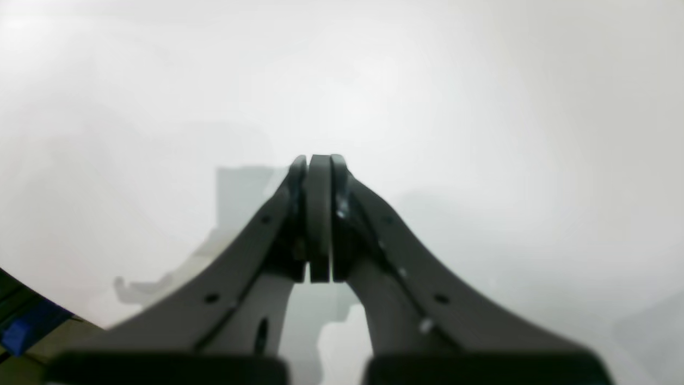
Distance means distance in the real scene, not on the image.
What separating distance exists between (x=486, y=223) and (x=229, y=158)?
0.155m

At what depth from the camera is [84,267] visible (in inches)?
6.58

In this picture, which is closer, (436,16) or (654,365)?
(436,16)

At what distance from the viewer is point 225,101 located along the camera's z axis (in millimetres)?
154

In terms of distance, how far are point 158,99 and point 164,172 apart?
37 mm

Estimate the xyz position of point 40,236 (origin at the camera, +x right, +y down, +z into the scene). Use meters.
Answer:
(-0.164, 0.024, 0.161)

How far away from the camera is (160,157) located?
0.157 meters

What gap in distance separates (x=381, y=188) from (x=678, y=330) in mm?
252

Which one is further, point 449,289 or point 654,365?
point 654,365

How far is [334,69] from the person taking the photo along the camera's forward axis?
6.07 inches

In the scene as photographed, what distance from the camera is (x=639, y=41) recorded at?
0.537ft

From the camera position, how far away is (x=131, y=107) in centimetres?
15.0

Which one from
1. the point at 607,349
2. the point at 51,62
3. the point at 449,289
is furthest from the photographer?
the point at 607,349

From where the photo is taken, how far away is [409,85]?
0.522 ft

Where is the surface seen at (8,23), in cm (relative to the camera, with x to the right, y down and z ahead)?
(-15.6, -7.9, 13.7)

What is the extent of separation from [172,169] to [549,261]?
0.768 feet

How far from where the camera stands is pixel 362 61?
154mm

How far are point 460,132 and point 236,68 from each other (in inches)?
4.87

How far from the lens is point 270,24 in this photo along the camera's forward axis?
14.7 centimetres

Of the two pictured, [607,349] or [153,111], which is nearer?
[153,111]

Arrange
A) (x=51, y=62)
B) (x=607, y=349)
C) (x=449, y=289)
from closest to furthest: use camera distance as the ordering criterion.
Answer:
(x=449, y=289), (x=51, y=62), (x=607, y=349)

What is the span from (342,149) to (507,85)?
0.320 ft

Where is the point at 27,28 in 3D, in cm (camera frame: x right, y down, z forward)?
(-14.8, -7.7, 13.8)
